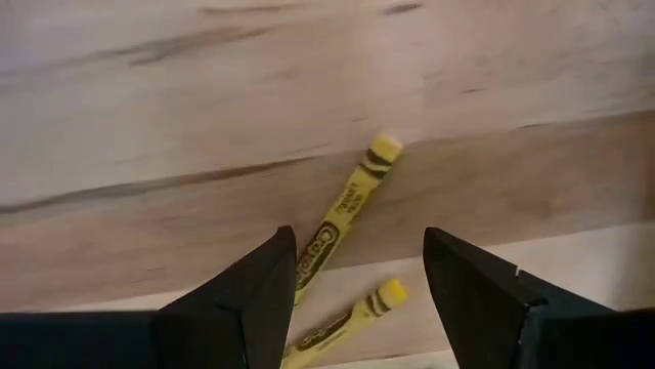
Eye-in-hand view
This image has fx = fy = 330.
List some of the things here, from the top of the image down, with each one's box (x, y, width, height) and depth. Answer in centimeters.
yellow crayon: [295, 135, 106, 170], 10.0 cm
yellow crayon: [281, 279, 126, 90], 12.4 cm

